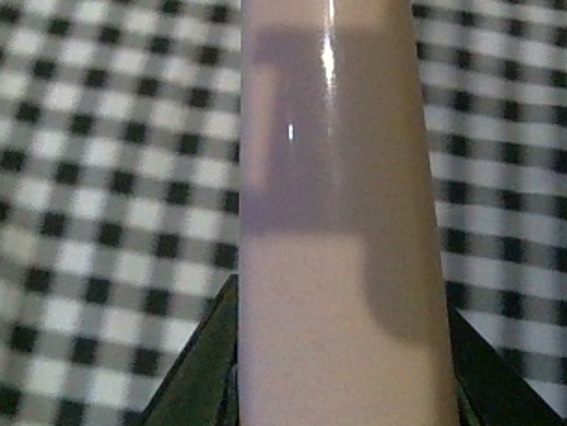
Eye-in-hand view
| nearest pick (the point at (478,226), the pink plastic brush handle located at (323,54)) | The pink plastic brush handle located at (323,54) |
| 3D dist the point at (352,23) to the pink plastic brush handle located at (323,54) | 0.006 m |
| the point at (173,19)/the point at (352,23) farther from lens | The point at (173,19) |
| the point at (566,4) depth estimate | 0.322 m |
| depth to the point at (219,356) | 0.083 m |
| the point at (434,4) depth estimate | 0.313 m |
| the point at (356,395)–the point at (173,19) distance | 0.244 m |
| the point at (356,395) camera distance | 0.077 m |
